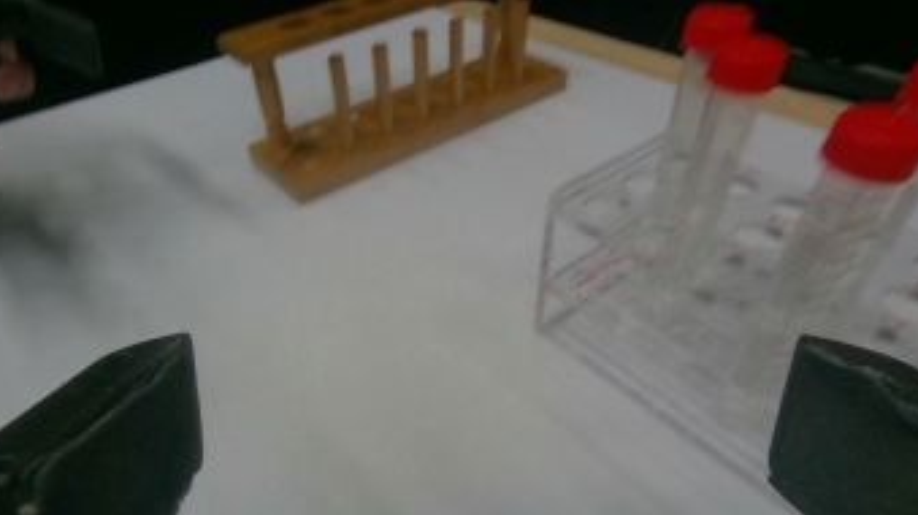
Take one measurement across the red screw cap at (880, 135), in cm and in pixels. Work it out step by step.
True size ≈ 1.9 cm
Opposite edges: (860, 176), (894, 108)
Size in the image = √((894 - 860)² + (176 - 108)²) = 76 px
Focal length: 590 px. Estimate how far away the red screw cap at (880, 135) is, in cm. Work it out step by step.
Distance from the camera = focal length × true size / size in the image = 590 × 1.9 / 76 = 14.8 cm
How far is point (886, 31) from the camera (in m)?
1.731
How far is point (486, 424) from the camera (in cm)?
24.0
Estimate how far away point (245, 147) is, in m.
0.420
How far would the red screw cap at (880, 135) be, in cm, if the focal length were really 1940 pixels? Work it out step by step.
Distance from the camera = focal length × true size / size in the image = 1940 × 1.9 / 76 = 48.5 cm
